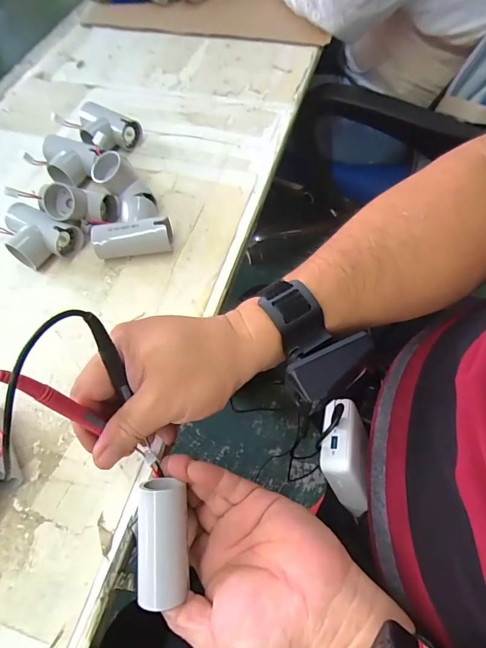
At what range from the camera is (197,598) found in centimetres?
24.7

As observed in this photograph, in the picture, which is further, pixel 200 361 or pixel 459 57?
pixel 459 57

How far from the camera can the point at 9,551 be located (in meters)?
0.261

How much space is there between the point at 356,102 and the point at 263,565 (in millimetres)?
653

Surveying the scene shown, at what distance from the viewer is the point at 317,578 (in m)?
0.220

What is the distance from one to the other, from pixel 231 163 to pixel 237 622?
1.404ft

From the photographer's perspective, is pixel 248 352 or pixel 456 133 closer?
pixel 248 352

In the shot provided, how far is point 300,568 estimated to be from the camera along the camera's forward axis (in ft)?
0.731

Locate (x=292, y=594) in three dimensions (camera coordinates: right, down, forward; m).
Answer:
(0.029, 0.159, 0.217)

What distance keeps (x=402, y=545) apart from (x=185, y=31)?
74.7 centimetres

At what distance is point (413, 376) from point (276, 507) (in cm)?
14.0

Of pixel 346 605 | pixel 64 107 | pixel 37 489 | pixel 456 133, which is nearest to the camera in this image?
pixel 346 605

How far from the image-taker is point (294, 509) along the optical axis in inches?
10.03

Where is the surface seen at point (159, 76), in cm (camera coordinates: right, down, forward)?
(-11.9, -35.5, 52.9)

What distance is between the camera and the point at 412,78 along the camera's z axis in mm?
662

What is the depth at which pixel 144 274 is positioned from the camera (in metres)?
0.371

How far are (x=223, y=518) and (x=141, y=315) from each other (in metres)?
0.188

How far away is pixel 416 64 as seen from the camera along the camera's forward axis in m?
0.645

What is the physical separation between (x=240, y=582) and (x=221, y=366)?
13.5 centimetres

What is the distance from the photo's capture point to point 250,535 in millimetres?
260

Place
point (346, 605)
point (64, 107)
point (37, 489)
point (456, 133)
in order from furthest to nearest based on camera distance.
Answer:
point (456, 133)
point (64, 107)
point (37, 489)
point (346, 605)

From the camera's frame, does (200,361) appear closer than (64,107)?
Yes

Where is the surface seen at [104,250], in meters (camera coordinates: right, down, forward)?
(-0.135, -0.072, 0.360)
